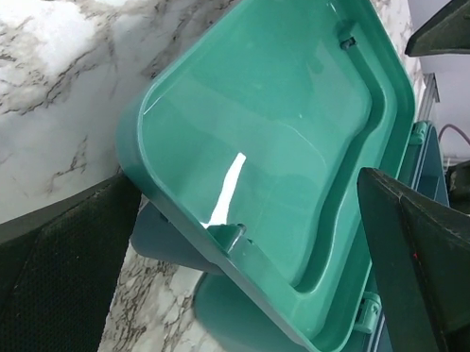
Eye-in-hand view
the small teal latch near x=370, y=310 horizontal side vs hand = Right
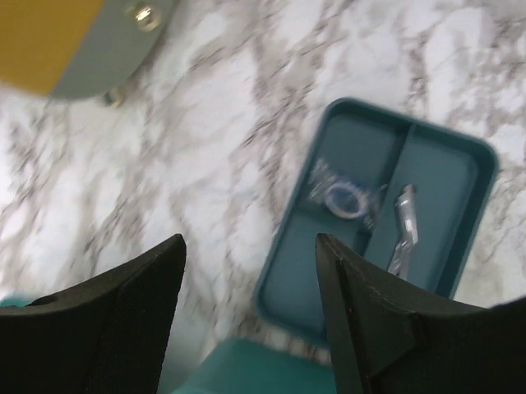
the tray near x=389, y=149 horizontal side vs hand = Right
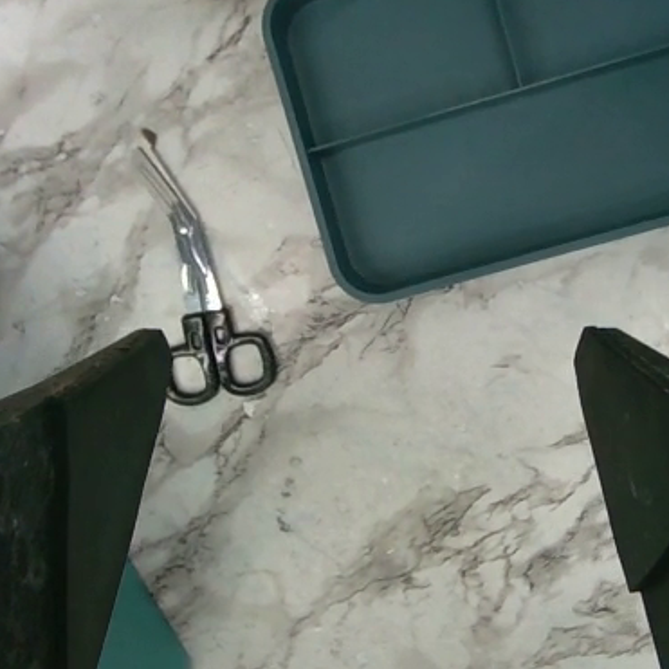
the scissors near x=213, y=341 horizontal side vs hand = Left
